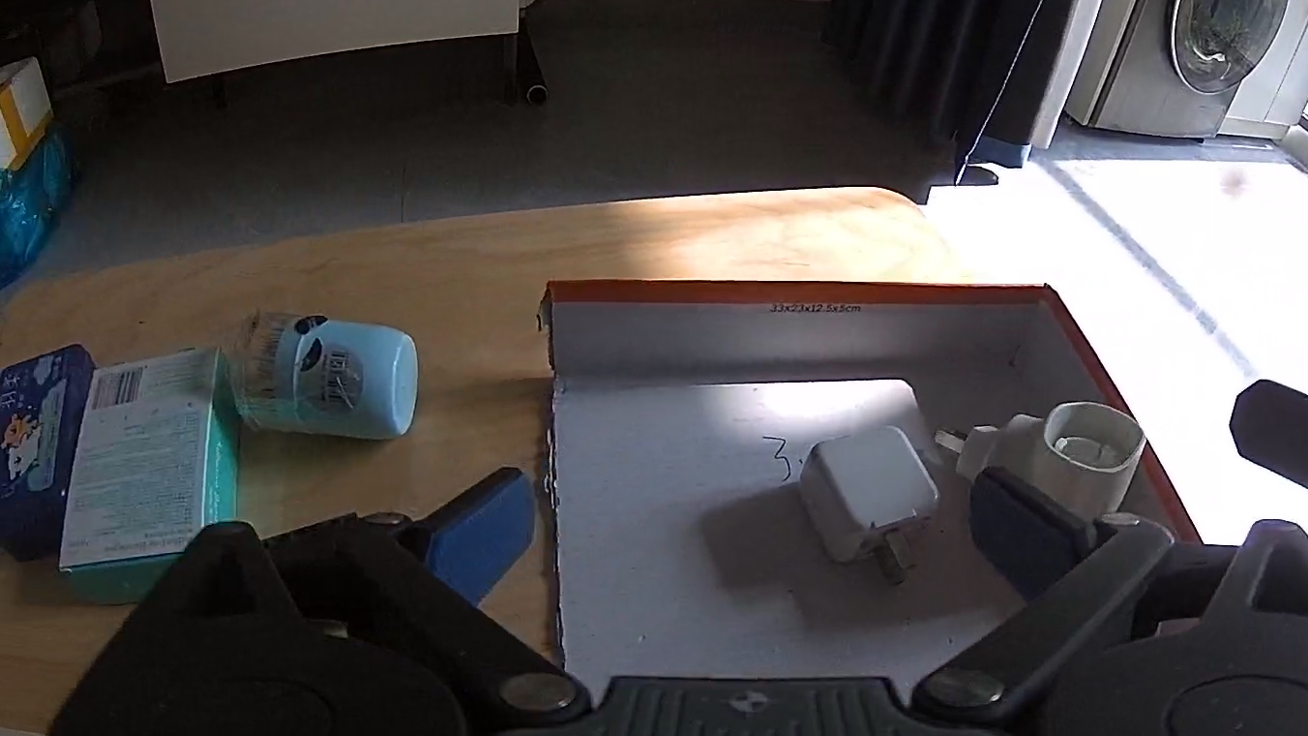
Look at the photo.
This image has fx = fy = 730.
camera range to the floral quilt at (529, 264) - Not found
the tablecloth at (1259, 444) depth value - Not visible
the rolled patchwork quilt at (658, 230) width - Rolled patchwork quilt not visible
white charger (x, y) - (867, 495)
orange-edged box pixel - (797, 296)
